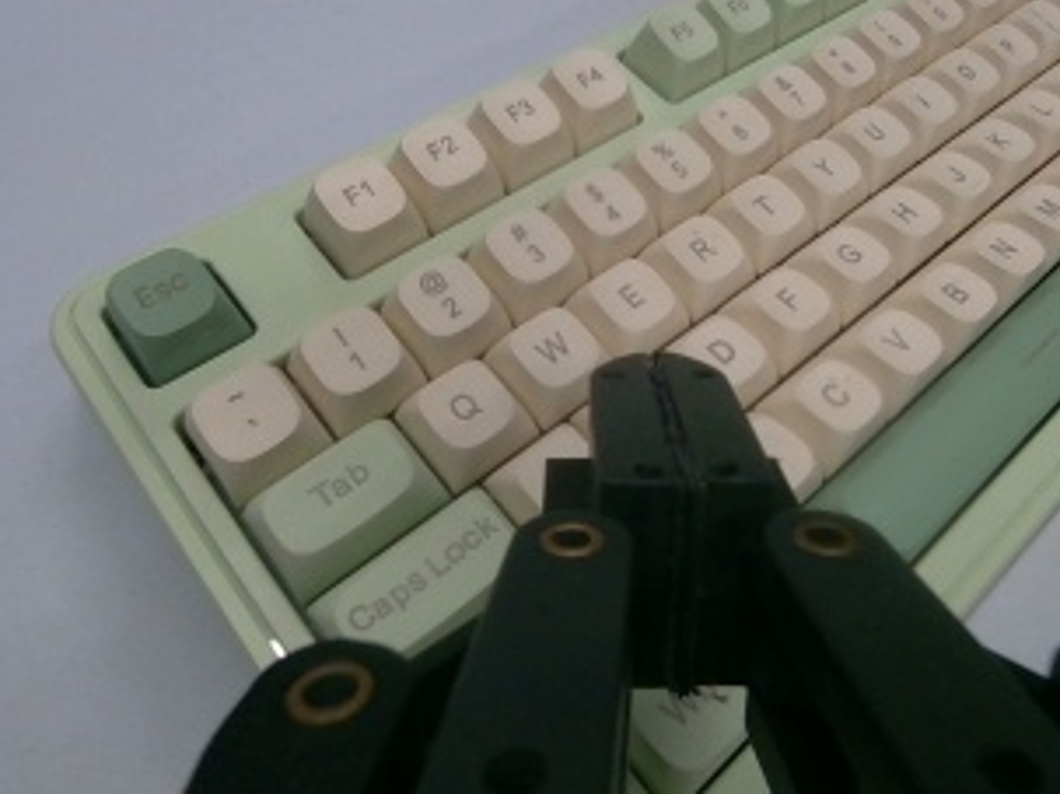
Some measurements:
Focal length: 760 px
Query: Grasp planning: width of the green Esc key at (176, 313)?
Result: 1.9 cm
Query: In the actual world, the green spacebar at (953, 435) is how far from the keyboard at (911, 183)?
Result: 6.3 cm
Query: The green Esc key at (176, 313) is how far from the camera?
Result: 12.5 cm
